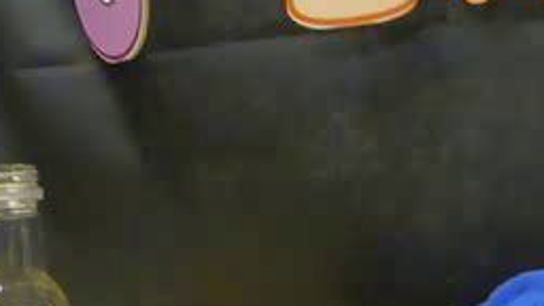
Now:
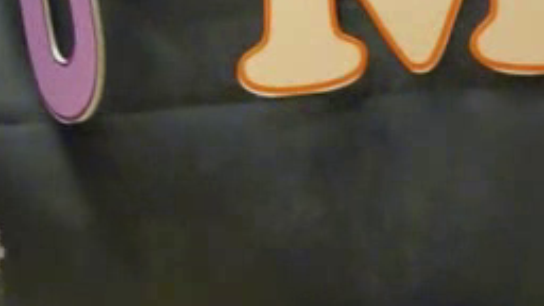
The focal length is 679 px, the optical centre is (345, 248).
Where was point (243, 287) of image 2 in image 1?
[296, 227]
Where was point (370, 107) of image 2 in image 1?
[425, 39]
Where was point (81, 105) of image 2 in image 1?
[127, 43]
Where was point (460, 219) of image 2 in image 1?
[520, 156]
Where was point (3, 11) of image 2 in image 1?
out of view
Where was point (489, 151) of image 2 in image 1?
out of view
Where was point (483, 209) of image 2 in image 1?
out of view
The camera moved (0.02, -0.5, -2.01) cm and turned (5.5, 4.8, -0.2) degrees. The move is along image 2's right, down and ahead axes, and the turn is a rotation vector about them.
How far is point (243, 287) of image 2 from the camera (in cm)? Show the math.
Same point in image 1: (296, 227)
Lens distortion: too large to triangulate
Estimated depth ≈ 70.7 cm
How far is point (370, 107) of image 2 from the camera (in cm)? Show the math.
Same point in image 1: (425, 39)
Lens distortion: too large to triangulate
Estimated depth ≈ 64.2 cm
